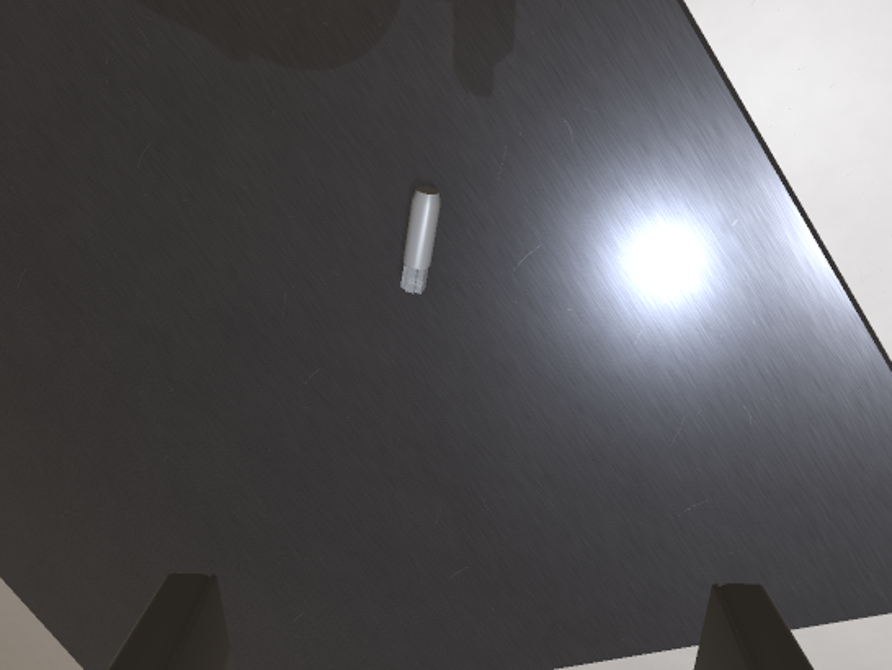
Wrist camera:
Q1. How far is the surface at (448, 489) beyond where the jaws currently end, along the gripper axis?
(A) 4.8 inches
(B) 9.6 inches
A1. (B) 9.6 inches

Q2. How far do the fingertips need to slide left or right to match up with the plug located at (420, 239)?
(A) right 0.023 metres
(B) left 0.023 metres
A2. (B) left 0.023 metres

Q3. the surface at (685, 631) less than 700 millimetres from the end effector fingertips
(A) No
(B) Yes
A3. (B) Yes

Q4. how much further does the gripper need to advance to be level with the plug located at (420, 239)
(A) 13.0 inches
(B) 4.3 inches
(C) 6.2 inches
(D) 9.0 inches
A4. (D) 9.0 inches

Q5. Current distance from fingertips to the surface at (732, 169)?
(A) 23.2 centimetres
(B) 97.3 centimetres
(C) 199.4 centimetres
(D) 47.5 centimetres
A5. (A) 23.2 centimetres

